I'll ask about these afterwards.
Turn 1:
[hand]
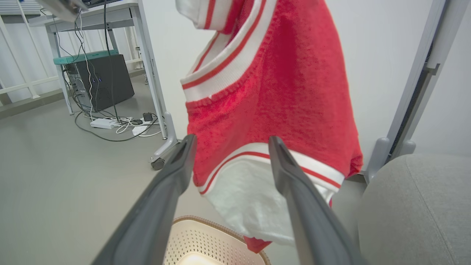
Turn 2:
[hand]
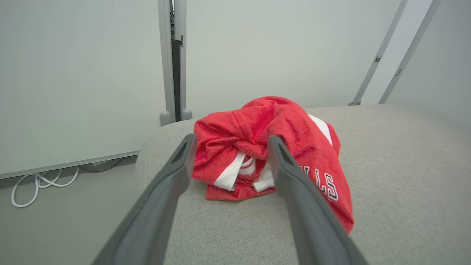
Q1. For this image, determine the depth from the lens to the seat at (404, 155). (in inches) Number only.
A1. 14.6

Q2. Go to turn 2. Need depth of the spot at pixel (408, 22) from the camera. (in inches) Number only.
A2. 31.2

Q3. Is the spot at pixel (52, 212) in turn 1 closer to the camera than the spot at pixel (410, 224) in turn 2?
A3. no

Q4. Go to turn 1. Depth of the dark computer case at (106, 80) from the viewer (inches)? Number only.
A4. 68.5

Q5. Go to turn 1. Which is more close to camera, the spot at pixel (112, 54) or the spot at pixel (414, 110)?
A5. spot at pixel (414, 110)

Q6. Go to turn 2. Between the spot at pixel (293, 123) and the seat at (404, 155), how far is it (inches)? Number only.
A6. 14.0

